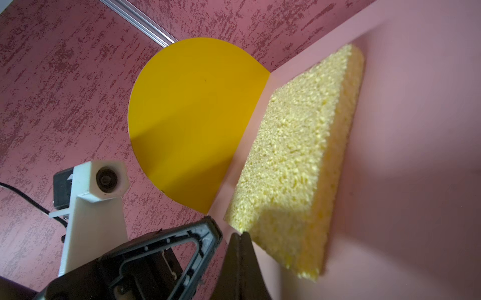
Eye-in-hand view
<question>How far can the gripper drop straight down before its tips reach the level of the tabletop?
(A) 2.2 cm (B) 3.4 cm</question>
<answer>(A) 2.2 cm</answer>
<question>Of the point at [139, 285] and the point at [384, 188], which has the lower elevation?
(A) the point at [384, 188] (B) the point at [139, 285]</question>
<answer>(A) the point at [384, 188]</answer>
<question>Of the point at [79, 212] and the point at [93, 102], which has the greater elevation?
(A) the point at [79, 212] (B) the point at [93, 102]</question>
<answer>(B) the point at [93, 102]</answer>
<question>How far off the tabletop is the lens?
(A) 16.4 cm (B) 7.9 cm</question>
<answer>(B) 7.9 cm</answer>
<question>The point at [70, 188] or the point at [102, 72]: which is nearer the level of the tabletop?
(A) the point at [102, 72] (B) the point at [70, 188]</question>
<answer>(B) the point at [70, 188]</answer>
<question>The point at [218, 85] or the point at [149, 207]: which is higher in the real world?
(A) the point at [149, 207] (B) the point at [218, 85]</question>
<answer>(B) the point at [218, 85]</answer>
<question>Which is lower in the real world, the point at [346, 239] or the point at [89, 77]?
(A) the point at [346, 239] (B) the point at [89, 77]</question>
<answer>(A) the point at [346, 239]</answer>
